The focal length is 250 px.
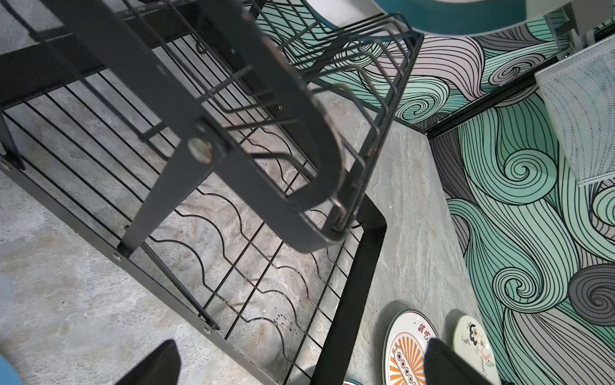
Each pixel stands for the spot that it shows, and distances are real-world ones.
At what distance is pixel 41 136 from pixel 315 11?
27.7 centimetres

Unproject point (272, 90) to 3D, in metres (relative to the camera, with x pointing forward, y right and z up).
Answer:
(0.065, -0.009, 0.024)

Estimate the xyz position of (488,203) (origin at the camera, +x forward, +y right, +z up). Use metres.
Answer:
(0.760, 0.533, -0.032)

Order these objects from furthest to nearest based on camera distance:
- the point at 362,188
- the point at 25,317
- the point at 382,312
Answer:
1. the point at 382,312
2. the point at 25,317
3. the point at 362,188

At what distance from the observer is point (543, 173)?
679mm

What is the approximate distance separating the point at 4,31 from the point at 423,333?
2.293 ft

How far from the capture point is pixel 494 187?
0.753m

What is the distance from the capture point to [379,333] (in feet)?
1.415

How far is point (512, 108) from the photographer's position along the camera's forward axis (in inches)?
28.92

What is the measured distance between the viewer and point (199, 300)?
0.888 feet

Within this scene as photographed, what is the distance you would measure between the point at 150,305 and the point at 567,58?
0.937m

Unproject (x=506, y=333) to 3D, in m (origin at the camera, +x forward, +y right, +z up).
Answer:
(0.711, 0.557, -0.371)

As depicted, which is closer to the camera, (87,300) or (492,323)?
(87,300)

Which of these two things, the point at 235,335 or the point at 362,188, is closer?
the point at 362,188

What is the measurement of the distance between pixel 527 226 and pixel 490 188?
5.06 inches

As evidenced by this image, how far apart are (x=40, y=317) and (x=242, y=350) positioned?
0.183 meters

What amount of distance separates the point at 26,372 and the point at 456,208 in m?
0.945

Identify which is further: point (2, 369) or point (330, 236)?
point (2, 369)

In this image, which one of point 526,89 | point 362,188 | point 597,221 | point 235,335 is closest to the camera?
point 362,188

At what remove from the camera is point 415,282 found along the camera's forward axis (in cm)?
54.8

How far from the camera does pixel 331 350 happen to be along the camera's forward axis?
315mm

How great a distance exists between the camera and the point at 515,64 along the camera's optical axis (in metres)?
0.677

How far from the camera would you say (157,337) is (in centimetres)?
24.2
